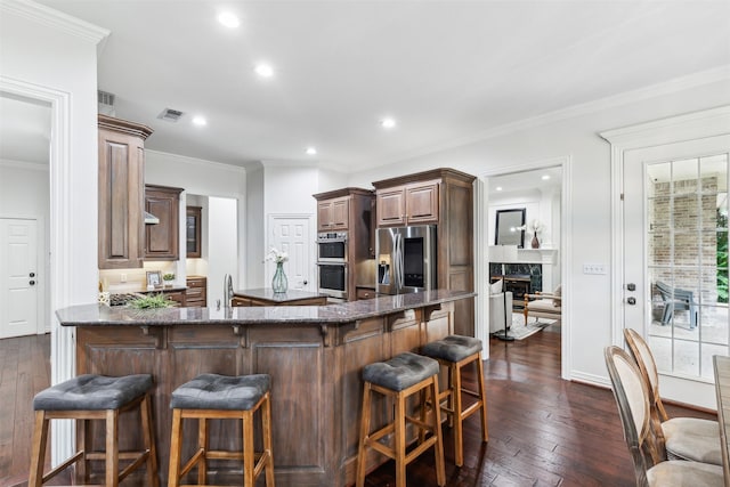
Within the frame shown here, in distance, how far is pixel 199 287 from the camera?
6.95 metres

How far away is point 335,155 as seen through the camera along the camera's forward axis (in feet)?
18.4

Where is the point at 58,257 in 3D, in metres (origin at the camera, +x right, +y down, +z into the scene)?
(-1.91, 0.09, 2.15)

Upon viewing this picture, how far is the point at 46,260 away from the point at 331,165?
5.05 metres

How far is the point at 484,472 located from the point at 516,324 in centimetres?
482

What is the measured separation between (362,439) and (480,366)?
1.07 m

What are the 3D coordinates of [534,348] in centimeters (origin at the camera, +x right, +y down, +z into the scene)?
(240, 149, 488)

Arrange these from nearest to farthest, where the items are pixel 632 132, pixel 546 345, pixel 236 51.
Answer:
1. pixel 236 51
2. pixel 632 132
3. pixel 546 345

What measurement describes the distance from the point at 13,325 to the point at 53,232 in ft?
16.9

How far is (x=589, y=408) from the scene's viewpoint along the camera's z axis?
9.94 ft

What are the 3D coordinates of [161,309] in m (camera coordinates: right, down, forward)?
(-1.31, 0.43, 2.22)

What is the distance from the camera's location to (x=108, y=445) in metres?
1.63

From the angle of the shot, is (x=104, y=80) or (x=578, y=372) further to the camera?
(x=578, y=372)

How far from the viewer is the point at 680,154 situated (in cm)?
313

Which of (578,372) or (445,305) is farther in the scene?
(578,372)

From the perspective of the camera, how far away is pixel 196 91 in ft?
10.8

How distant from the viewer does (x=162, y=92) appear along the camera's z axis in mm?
3301

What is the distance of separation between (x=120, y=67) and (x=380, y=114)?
8.00 feet

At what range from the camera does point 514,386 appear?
353cm

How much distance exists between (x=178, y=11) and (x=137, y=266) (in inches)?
70.7

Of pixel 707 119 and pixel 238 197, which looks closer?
pixel 707 119

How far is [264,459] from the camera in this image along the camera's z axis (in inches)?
71.1

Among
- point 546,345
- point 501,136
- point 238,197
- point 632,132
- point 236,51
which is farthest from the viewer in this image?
point 238,197
